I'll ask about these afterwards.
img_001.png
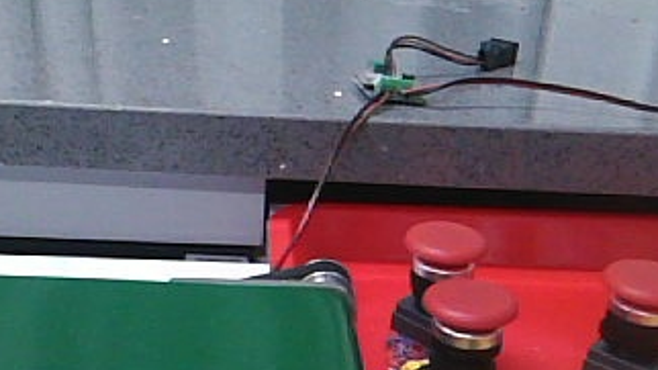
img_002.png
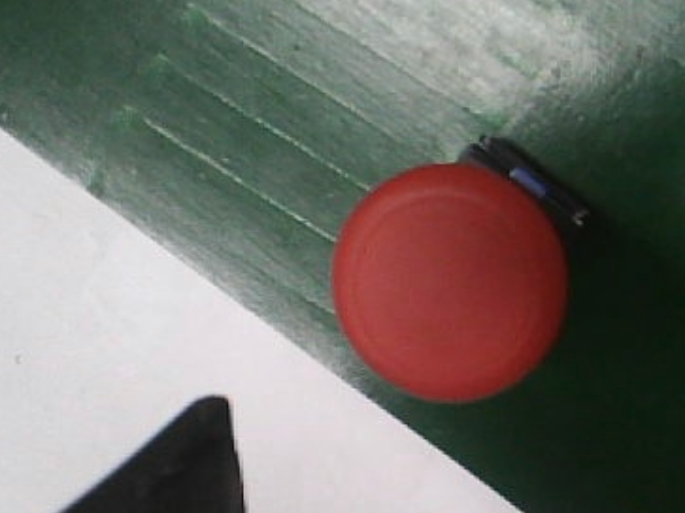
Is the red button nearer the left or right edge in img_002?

right

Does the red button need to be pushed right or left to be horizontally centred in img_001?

left

